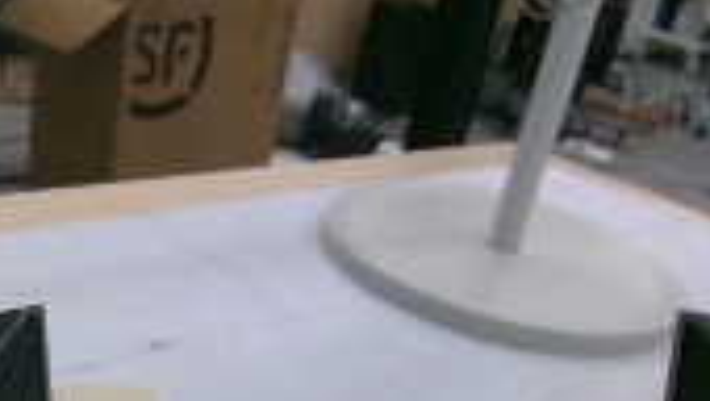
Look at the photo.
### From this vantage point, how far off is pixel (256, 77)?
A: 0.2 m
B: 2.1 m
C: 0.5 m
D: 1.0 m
B

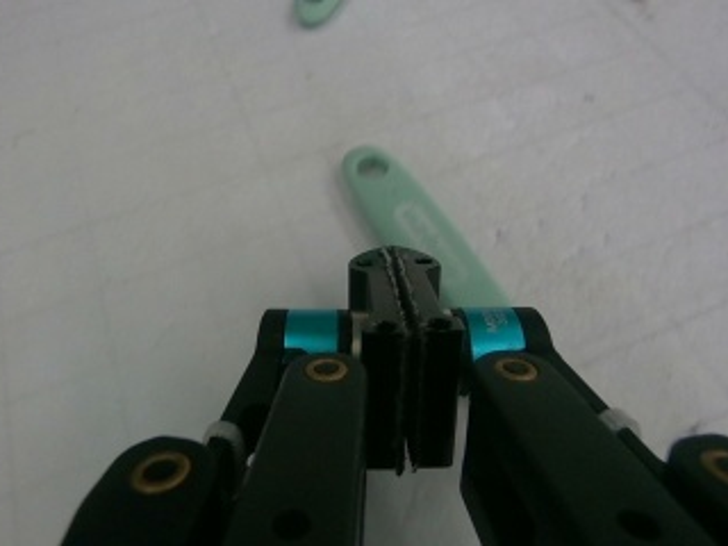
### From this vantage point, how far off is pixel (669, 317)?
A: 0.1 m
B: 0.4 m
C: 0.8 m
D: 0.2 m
A

